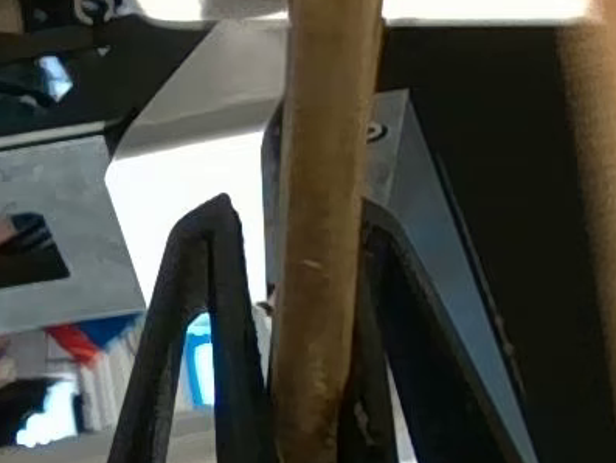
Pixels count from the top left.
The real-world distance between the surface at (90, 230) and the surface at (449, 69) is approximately 13 centimeters.
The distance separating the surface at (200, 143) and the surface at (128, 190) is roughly 3 centimeters.
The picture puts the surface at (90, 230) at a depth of 35 centimeters.
